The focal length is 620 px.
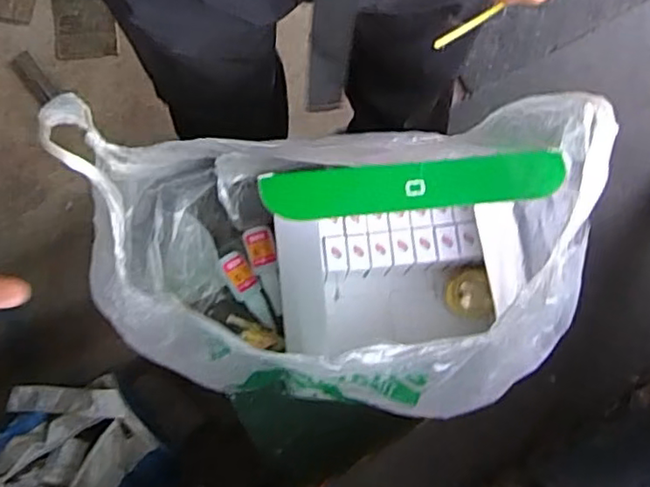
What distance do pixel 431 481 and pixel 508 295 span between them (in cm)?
50.7

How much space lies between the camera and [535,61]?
3.595 feet

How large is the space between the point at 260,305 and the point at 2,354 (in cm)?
51.3

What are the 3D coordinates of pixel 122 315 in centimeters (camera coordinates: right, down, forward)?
(-14.8, 5.3, 45.7)

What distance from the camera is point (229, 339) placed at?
448 mm

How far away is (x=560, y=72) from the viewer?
1093 mm

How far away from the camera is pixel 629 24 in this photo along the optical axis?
3.590 ft

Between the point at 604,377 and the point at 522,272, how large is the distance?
0.558 m

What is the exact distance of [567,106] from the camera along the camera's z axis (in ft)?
1.379

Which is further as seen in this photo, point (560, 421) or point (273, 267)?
point (560, 421)

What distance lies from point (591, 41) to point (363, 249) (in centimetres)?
73.2

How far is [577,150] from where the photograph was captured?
43.0 cm

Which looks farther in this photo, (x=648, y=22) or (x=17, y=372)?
(x=648, y=22)

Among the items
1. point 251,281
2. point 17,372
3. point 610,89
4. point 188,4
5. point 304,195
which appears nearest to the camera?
point 304,195

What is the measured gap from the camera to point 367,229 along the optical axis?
0.636 meters

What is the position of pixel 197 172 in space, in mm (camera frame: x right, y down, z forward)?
(-139, -77, 677)

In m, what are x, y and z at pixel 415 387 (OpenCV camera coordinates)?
(0.071, 0.113, 0.487)

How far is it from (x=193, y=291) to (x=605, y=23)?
2.879 ft

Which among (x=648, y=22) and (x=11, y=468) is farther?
(x=648, y=22)

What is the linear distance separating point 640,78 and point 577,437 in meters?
0.614

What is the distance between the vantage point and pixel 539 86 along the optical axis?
1.087m

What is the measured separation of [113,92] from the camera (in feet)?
3.641

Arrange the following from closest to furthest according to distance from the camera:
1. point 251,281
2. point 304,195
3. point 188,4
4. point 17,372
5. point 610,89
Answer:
point 304,195
point 188,4
point 251,281
point 17,372
point 610,89
